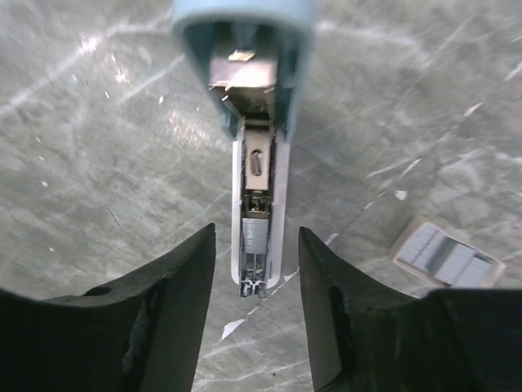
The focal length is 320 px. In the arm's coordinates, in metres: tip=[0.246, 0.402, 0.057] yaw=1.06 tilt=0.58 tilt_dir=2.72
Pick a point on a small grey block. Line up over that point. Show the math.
Small grey block: at (255, 238)
Where the gripper would land: (257, 223)
Error right in the picture ≈ -0.002 m
Error up in the picture ≈ -0.009 m
Picture right, in the arm's axes = (cos(yaw), sin(yaw)) = (cos(1.06), sin(1.06)) = (0.489, 0.872)
Picture up, in the arm's axes = (-sin(yaw), cos(yaw)) = (-0.872, 0.489)
Move = error right × picture right + error up × picture up = -0.002 × (0.489, 0.872) + (-0.009) × (-0.872, 0.489) = (0.007, -0.006) m
New position = tip + move = (0.246, 0.402) + (0.007, -0.006) = (0.253, 0.396) m
Length of the move = √(0.007² + (-0.006)²) = 0.009 m
Lined up already (within 0.02 m)? 0.009 < 0.02, so yes
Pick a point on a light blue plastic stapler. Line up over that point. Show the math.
Light blue plastic stapler: at (257, 155)
Where the gripper would land: (257, 223)
Error right in the picture ≈ 0.001 m
Error up in the picture ≈ 0.036 m
Picture right, in the arm's axes = (cos(yaw), sin(yaw)) = (cos(1.06), sin(1.06)) = (0.489, 0.872)
Picture up, in the arm's axes = (-sin(yaw), cos(yaw)) = (-0.872, 0.489)
Move = error right × picture right + error up × picture up = 0.001 × (0.489, 0.872) + 0.036 × (-0.872, 0.489) = (-0.031, 0.018) m
New position = tip + move = (0.246, 0.402) + (-0.031, 0.018) = (0.215, 0.420) m
Length of the move = √((-0.031)² + 0.018²) = 0.036 m
Lined up already (within 0.02 m)? 0.036 ≥ 0.02, so no
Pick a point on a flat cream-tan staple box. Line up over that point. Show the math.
Flat cream-tan staple box: at (447, 260)
Where the gripper would land: (257, 223)
Error right in the picture ≈ 0.106 m
Error up in the picture ≈ -0.029 m
Picture right, in the arm's axes = (cos(yaw), sin(yaw)) = (cos(1.06), sin(1.06)) = (0.489, 0.872)
Picture up, in the arm's axes = (-sin(yaw), cos(yaw)) = (-0.872, 0.489)
Move = error right × picture right + error up × picture up = 0.106 × (0.489, 0.872) + (-0.029) × (-0.872, 0.489) = (0.077, 0.078) m
New position = tip + move = (0.246, 0.402) + (0.077, 0.078) = (0.323, 0.480) m
Length of the move = √(0.077² + 0.078²) = 0.110 m
Lined up already (within 0.02 m)? 0.110 ≥ 0.02, so no
